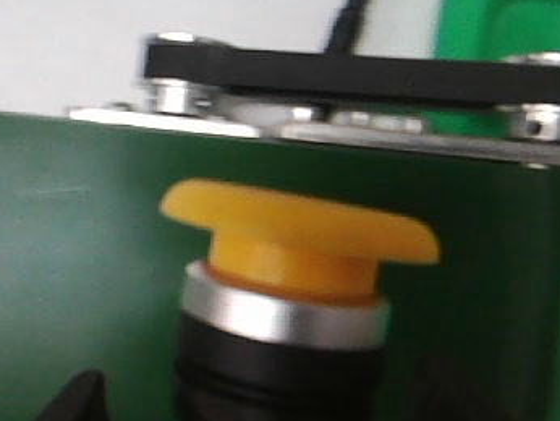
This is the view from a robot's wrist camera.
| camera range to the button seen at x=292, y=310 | 10.6 centimetres |
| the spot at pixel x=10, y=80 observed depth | 25.0 centimetres |
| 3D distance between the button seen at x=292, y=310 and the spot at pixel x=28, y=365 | 10.2 centimetres |
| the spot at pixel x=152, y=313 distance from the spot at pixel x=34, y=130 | 5.1 centimetres |
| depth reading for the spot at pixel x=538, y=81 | 19.8 centimetres |
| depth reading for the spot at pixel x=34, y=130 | 18.4 centimetres |
